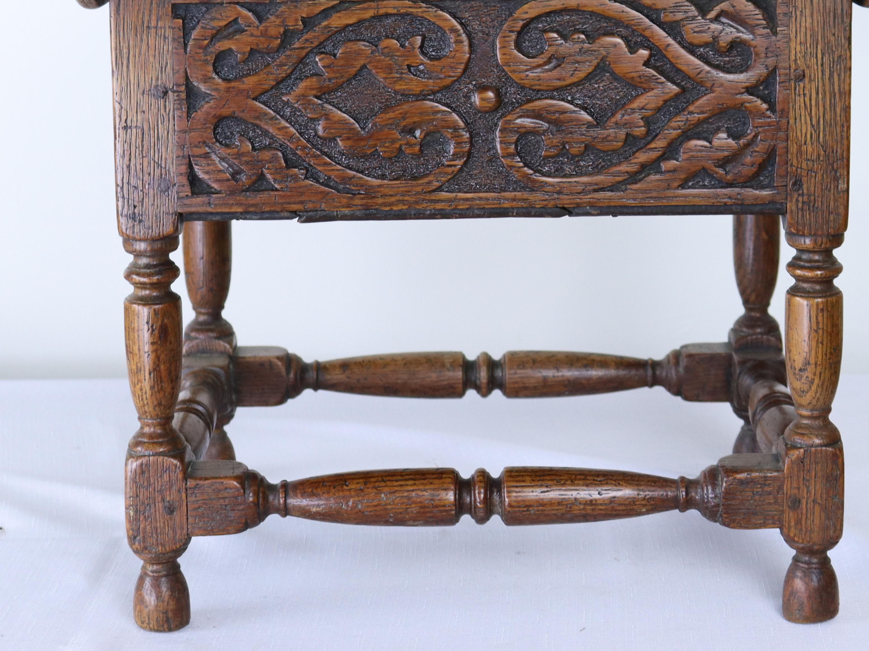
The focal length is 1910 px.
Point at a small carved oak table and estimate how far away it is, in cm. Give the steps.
Pixel: (477, 141)
Endpoints: (116, 182), (843, 182)
Apparent size = 843 - 116 = 727 px
Real size ≈ 40.9 cm
Depth = focal length · real size / apparent size = 1910 · 40.9 / 727 = 107.5 cm
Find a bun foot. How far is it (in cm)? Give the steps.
Pixel: (811, 589)
Endpoints: (807, 622), (814, 553)
Apparent size = √((814 - 807)² + (622 - 553)²) = 69 px
Real size ≈ 4.1 cm
Depth = focal length · real size / apparent size = 1910 · 4.1 / 69 = 113.5 cm
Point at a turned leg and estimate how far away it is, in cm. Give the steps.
Pixel: (156, 437)
Endpoints: (150, 239), (162, 629)
Apparent size = √((162 - 150)² + (629 - 239)²) = 390 px
Real size ≈ 22.5 cm
Depth = focal length · real size / apparent size = 1910 · 22.5 / 390 = 110.2 cm
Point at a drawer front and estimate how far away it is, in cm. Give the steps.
Pixel: (483, 99)
Endpoints: (177, 104), (783, 99)
Apparent size = √((783 - 177)² + (104 - 99)²) = 606 px
Real size ≈ 33.9 cm
Depth = focal length · real size / apparent size = 1910 · 33.9 / 606 = 106.8 cm
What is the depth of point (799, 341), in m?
1.099
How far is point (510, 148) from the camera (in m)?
1.074
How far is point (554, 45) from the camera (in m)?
1.064
